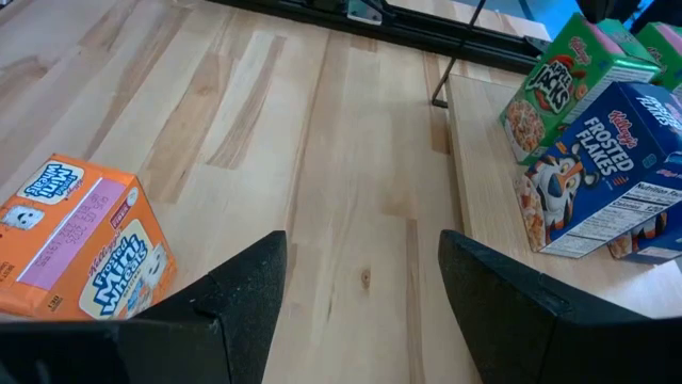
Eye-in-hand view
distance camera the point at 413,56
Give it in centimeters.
50.1 cm
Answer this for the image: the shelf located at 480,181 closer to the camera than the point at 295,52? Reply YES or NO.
YES
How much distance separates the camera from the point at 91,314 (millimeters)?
168 mm
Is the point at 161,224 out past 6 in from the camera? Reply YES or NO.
YES
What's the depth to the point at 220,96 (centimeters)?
38.2 cm
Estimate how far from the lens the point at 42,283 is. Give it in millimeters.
137 mm
